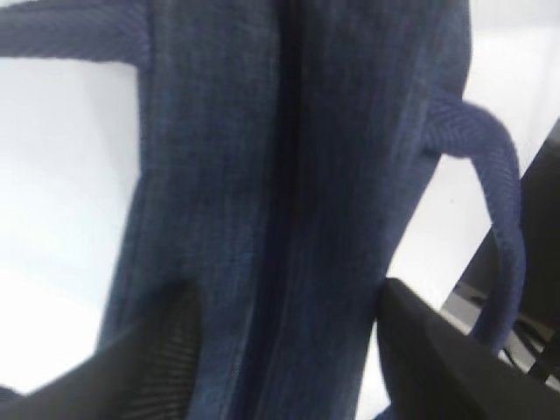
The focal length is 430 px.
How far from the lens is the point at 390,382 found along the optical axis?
10.5 centimetres

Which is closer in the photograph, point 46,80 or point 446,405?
point 446,405

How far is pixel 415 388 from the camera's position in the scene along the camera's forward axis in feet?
0.295

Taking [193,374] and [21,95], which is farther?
[21,95]

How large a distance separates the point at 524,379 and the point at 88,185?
0.295 m

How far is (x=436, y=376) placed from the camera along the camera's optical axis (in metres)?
0.079

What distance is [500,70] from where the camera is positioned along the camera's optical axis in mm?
294

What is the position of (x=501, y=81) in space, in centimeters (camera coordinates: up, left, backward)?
(7.8, -15.1, -29.6)

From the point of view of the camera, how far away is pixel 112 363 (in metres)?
0.077

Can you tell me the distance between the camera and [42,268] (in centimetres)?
32.1

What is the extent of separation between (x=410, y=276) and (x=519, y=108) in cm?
14.2

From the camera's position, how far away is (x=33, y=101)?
292mm

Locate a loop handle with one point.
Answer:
(499, 201)

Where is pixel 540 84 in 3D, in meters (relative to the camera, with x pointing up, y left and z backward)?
(0.076, -0.179, -0.299)

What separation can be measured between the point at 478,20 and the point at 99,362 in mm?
301

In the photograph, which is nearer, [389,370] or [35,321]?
[389,370]

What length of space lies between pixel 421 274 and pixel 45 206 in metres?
0.281

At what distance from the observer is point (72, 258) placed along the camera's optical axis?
1.049 ft
